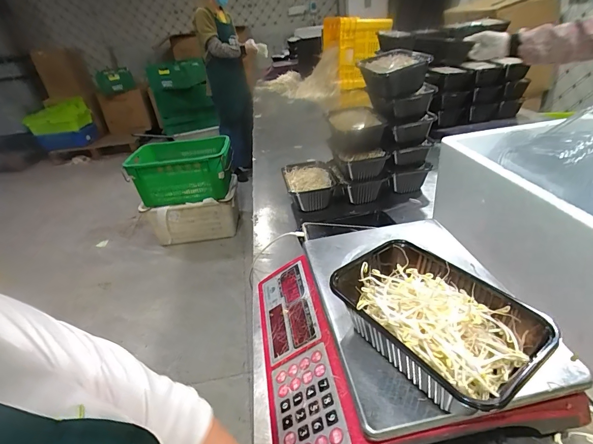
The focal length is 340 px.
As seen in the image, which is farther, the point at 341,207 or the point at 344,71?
the point at 344,71

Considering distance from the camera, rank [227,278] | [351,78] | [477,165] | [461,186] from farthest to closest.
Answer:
[351,78] > [227,278] > [461,186] > [477,165]

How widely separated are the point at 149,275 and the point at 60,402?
2.28 meters

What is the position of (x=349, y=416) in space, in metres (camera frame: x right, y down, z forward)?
(0.052, 0.190, 0.331)

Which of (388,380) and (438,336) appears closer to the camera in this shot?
(438,336)

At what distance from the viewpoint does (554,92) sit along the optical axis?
6.710 ft

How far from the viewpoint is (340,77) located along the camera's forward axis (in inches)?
91.36

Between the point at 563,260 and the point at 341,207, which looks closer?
the point at 563,260

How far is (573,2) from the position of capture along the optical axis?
173.4 cm

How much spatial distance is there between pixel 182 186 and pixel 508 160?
194.3cm

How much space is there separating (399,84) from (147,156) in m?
1.88

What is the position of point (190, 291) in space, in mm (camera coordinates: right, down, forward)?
(-623, 413, 2002)

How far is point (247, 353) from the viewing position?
153.0 cm

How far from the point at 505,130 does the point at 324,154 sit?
0.58 metres

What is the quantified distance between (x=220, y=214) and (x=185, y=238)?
0.982 feet

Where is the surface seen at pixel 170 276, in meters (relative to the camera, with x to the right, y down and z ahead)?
(-0.816, 0.355, 2.199)

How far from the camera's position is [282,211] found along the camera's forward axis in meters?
0.87

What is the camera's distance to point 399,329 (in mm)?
311

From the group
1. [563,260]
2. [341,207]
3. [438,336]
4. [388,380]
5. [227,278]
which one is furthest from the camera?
[227,278]

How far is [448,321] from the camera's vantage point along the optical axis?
303mm

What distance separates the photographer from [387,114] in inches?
32.38

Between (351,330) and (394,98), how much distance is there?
586 millimetres

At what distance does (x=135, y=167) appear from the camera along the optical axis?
210.8cm
